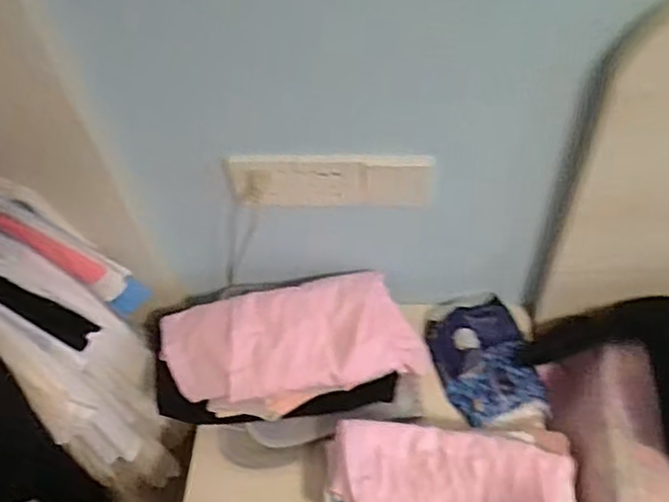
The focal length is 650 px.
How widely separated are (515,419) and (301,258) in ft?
1.412

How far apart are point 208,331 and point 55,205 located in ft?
0.901

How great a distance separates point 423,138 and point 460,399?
41.6 centimetres

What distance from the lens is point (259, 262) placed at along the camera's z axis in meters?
1.077

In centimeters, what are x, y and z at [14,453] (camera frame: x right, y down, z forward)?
(-50.5, 31.9, 102.8)

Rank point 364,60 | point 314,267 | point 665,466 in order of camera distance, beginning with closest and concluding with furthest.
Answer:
point 665,466
point 364,60
point 314,267

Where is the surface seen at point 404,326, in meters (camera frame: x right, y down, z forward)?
(0.103, 0.110, 0.952)

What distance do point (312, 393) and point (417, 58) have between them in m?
0.533

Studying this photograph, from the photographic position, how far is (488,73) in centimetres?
102.0

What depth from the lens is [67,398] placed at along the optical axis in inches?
32.74

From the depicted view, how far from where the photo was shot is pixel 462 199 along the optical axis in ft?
3.568

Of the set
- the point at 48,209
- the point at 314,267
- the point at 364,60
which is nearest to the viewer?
the point at 48,209

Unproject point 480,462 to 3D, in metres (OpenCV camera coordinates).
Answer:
(0.182, 0.263, 0.809)

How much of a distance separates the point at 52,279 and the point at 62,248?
0.043 metres

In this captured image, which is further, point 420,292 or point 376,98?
point 420,292

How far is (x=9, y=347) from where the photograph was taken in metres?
0.756

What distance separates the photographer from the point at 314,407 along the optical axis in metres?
0.928

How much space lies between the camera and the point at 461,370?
3.182 ft

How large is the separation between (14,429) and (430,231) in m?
0.742

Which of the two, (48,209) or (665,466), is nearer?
(665,466)

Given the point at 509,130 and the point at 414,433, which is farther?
the point at 509,130

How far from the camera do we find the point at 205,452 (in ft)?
3.094

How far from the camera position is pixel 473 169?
1.075 meters
